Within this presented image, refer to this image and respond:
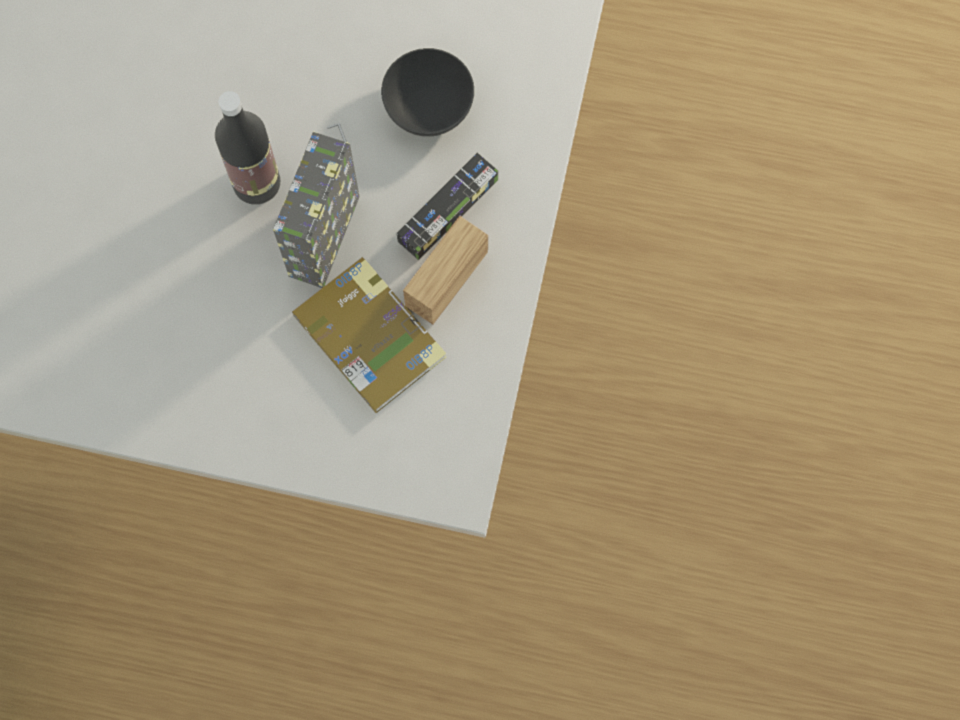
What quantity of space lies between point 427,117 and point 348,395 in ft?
1.536

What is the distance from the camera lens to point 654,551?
3.342 meters

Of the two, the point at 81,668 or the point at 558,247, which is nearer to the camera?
the point at 81,668

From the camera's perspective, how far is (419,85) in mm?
2680

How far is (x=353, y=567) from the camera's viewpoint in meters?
3.332

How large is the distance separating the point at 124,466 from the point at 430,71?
1.168 metres

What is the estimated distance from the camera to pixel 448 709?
3257mm

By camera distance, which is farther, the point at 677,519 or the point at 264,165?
the point at 677,519

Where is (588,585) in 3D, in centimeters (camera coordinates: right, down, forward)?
(21.4, 44.5, 332.3)

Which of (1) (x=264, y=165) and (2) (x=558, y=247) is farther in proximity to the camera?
(2) (x=558, y=247)

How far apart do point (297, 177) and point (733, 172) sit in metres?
1.405

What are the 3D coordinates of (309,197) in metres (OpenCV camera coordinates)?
(-0.244, -0.232, 2.406)

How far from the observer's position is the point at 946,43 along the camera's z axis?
3.645m

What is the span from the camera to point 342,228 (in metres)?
2.582

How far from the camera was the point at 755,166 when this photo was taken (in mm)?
3567

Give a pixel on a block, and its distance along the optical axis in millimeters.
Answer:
(446, 270), 2517 millimeters

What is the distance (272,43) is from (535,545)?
3.846 feet

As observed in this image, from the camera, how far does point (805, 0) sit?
12.051ft
